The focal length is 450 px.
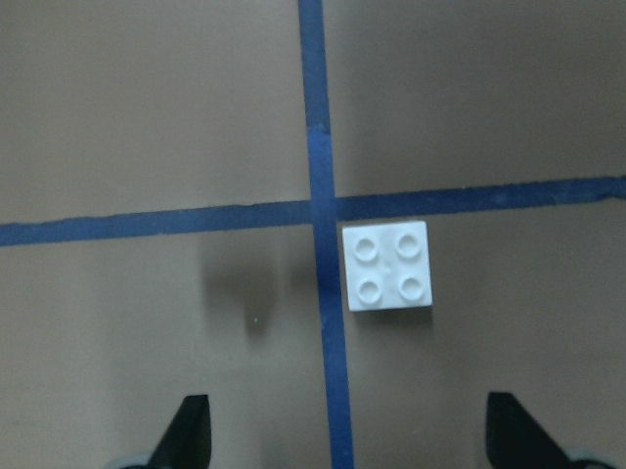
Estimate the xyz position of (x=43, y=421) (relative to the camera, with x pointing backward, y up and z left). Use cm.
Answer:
(-20.6, -8.5, 12.4)

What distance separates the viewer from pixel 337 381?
200mm

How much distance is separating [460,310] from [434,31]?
0.12m

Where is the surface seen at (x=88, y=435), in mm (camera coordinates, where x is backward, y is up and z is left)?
(-206, -91, 103)

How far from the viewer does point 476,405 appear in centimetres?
19.8

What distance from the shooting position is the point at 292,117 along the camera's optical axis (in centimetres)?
19.1

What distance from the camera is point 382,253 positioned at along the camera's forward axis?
17.6 cm

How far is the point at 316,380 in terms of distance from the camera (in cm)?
20.0

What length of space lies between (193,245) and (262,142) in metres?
0.05

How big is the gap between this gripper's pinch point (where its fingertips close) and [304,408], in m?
0.05

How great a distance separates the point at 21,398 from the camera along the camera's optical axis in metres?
0.21

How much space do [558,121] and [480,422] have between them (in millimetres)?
133

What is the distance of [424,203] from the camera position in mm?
192

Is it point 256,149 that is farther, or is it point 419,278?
point 256,149

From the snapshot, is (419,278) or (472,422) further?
(472,422)

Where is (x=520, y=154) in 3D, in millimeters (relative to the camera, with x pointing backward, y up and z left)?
(-188, 34, -85)

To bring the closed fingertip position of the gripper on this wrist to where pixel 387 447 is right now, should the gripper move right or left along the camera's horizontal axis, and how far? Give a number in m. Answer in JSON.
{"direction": "right", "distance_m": 0.020}

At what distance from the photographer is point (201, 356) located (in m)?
0.20

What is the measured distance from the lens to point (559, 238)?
0.629 feet

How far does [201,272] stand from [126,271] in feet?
0.11

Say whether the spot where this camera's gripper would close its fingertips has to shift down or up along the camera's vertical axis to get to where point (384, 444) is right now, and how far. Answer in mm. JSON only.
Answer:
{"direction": "down", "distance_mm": 35}

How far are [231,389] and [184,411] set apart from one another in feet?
0.24

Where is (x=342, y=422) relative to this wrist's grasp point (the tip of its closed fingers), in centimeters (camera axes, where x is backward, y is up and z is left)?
(-4.0, -2.5, 0.0)

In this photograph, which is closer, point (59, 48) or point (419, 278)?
point (419, 278)

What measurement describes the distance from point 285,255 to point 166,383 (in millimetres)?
79
